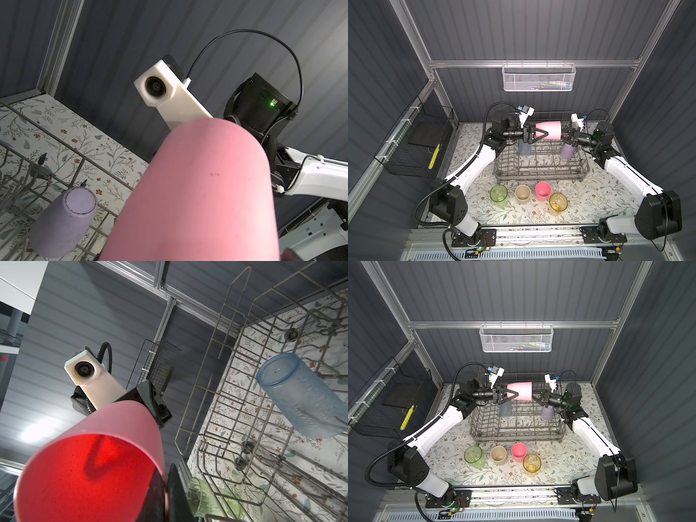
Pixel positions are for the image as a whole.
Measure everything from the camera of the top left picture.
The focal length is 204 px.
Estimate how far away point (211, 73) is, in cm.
62.1
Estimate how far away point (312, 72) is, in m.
0.586
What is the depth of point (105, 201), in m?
0.518
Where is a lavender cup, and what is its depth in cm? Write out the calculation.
Location: (65, 223)
Edges: (46, 208), (82, 238)
Size in the image = sqrt((82 - 46)**2 + (238 - 208)**2) = 47 px
Real size ~ 7.1 cm
Depth = focal length * real size / size in the image = 204 * 7.1 / 47 = 30.8 cm
